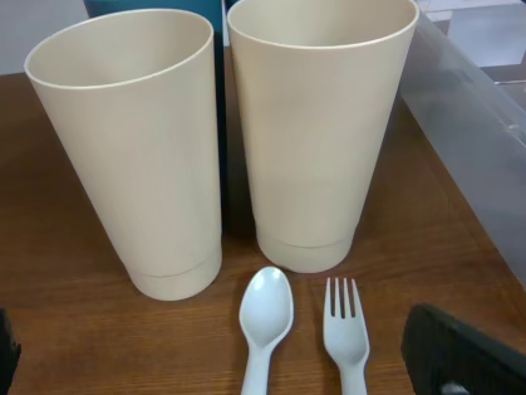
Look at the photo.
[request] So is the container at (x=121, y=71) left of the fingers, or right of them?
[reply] Left.
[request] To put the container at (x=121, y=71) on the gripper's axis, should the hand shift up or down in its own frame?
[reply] Up.
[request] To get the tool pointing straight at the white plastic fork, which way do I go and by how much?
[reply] Right: 7.9 centimetres / down: 11.3 centimetres.
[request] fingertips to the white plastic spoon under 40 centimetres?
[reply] Yes.
